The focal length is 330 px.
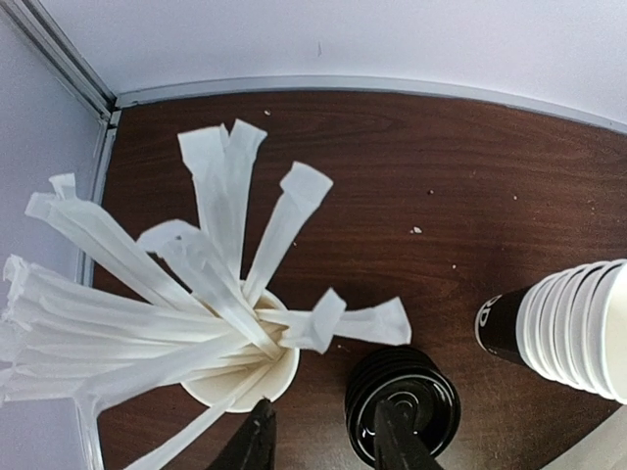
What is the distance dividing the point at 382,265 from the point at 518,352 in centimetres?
15.6

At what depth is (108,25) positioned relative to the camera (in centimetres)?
25.7

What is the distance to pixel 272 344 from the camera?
7.75 inches

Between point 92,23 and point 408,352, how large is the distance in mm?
469

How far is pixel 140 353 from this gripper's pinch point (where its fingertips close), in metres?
0.091

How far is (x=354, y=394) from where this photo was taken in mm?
232

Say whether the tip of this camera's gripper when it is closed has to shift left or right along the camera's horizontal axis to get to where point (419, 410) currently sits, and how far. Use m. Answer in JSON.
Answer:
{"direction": "right", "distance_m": 0.077}

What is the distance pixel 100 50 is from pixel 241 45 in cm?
18.0

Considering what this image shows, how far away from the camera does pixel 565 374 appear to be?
165 millimetres

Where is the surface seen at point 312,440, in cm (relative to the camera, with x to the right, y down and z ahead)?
(-1.0, 19.3, 28.7)

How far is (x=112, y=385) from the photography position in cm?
9.6

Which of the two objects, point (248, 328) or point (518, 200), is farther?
point (518, 200)

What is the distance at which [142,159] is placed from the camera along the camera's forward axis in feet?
1.127

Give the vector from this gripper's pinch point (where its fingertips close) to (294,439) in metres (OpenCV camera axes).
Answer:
(-0.028, 0.139, 0.194)

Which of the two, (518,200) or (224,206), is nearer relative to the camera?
(224,206)

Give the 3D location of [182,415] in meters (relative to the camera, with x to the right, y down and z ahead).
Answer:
(-0.143, 0.176, 0.288)

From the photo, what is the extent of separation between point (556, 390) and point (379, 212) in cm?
30.6

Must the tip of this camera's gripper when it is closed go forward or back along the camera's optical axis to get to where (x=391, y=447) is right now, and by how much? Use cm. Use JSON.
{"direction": "back", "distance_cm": 2.4}

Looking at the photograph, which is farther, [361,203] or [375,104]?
[375,104]

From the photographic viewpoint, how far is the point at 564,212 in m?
0.345

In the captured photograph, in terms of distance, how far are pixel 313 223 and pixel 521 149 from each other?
0.287 meters

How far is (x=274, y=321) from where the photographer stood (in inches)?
7.46

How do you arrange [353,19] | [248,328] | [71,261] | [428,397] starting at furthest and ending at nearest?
[71,261], [353,19], [428,397], [248,328]

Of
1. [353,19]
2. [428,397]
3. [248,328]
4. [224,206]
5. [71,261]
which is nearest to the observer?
[224,206]

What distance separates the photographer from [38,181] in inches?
10.73

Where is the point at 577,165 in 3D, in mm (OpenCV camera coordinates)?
(362, -112, 362)

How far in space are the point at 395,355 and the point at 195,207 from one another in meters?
0.248
